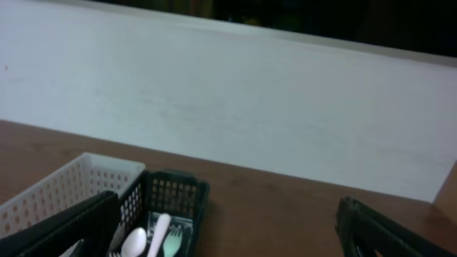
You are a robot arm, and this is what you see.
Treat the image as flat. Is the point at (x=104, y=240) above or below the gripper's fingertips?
below
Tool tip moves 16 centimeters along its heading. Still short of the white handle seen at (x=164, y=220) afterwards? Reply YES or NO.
YES
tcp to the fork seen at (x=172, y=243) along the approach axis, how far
17.9 centimeters
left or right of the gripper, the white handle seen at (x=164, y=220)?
left
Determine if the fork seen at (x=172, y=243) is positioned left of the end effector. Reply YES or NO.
YES
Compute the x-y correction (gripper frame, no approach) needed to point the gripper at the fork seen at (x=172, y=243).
left: 8.5 centimeters, down: 24.3 centimeters
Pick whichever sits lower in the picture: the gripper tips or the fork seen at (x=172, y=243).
the fork seen at (x=172, y=243)
